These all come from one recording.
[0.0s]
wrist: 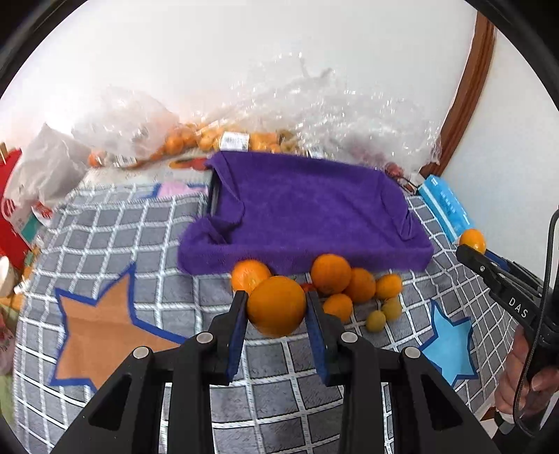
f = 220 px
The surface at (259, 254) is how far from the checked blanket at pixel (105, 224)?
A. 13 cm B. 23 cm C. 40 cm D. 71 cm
B
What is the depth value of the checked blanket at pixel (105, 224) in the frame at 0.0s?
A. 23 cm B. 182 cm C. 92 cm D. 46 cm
A
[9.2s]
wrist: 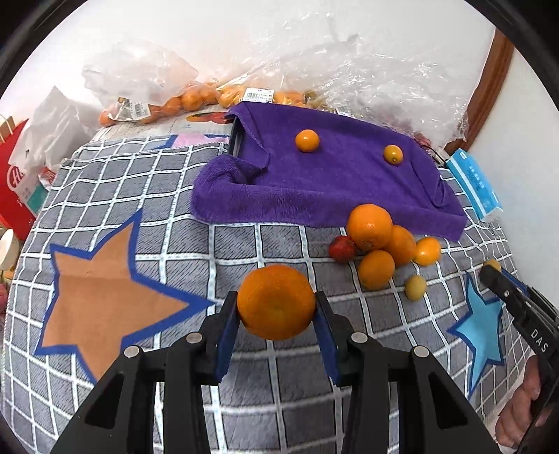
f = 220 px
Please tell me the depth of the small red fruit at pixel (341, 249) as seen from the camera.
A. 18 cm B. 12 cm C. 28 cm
A
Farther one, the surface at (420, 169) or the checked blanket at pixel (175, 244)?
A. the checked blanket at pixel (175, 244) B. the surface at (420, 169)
B
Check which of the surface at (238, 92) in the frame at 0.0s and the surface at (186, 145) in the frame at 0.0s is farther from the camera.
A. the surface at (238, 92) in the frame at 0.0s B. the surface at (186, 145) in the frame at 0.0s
B
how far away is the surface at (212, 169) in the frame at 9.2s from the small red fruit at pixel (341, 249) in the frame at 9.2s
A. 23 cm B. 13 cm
B
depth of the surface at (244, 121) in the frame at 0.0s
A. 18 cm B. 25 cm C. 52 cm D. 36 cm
D
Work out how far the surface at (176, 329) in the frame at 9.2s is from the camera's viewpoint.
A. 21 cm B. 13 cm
B
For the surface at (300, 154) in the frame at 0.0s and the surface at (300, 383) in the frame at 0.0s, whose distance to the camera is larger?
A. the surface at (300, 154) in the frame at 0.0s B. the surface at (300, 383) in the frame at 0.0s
A
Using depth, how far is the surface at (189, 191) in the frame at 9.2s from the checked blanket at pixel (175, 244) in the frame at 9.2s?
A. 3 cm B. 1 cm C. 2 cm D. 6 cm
D
